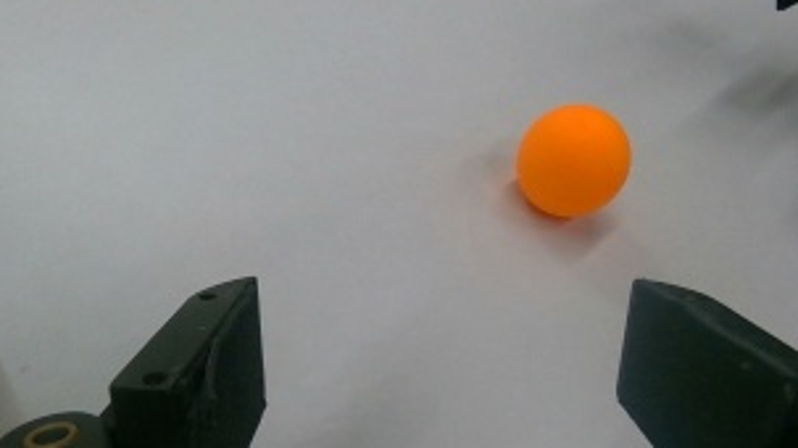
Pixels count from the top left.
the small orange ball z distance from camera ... 8 inches.
